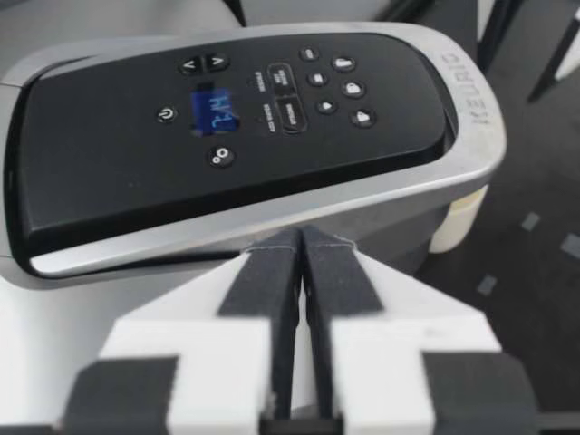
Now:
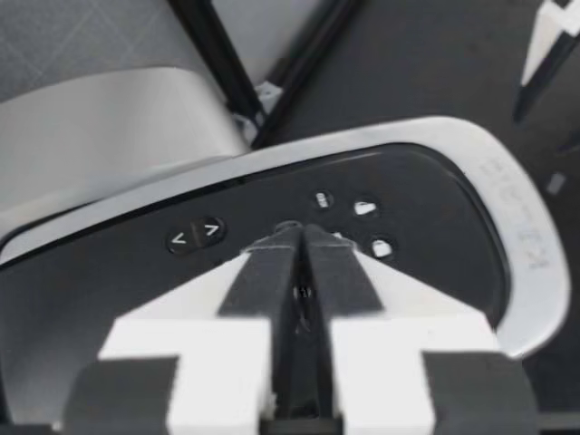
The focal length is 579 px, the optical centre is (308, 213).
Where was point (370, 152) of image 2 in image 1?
[353, 34]
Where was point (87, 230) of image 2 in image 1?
[118, 58]
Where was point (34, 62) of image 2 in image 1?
out of view
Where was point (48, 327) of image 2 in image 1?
[71, 114]
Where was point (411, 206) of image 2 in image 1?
[381, 68]
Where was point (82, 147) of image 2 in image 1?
[126, 23]
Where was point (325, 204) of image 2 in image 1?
[312, 57]
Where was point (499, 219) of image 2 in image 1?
[453, 90]
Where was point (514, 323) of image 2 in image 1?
[456, 156]
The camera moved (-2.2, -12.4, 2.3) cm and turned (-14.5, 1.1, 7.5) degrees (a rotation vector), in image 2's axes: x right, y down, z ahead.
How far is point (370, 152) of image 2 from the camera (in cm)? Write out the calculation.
In image 1: (353, 34)
Lens distortion: small
With the camera's turn undone = (353, 34) rotated by (14.5, -1.1, -7.5) degrees = (310, -148)
Shift in y = -148 - 152 = -300 px
Pixels from centre = -148 - 213 = -361 px
Depth = (focal length * move down - pixels from centre * move ahead) / shift = (579 * (-12.4) - (-361) * 2.3) / (-300) = (-7179.6 - (-830.3)) / (-300) = -6349.3 / (-300) = 21.2 cm
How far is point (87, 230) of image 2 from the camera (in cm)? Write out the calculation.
In image 1: (118, 58)
Lens distortion: small
With the camera's turn undone = (118, 58) rotated by (14.5, -1.1, -7.5) degrees = (54, -84)
Shift in y = -84 - 230 = -314 px
Pixels from centre = -84 - 213 = -297 px
Depth = (focal length * move down - pixels from centre * move ahead) / shift = (579 * (-12.4) - (-297) * 2.3) / (-314) = (-7179.6 - (-683.1)) / (-314) = -6496.5 / (-314) = 20.7 cm
